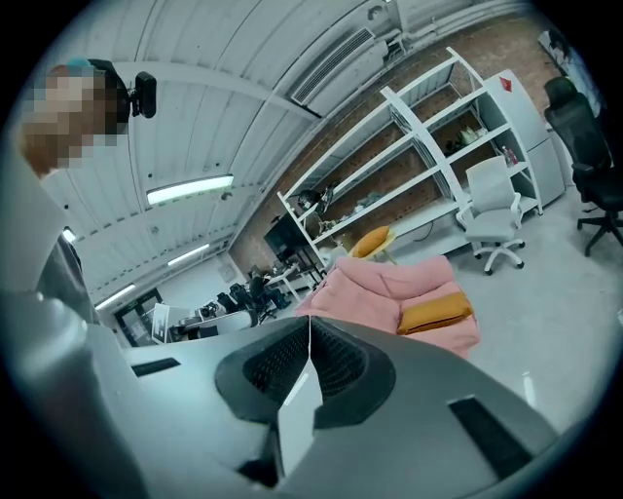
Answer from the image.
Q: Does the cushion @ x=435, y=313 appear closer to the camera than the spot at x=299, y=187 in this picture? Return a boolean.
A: true
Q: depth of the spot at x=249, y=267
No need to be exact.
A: 522 cm
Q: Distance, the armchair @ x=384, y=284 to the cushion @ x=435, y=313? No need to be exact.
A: 39 cm
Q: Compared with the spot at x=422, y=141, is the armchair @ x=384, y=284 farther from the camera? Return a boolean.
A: false
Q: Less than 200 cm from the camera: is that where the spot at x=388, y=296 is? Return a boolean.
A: true
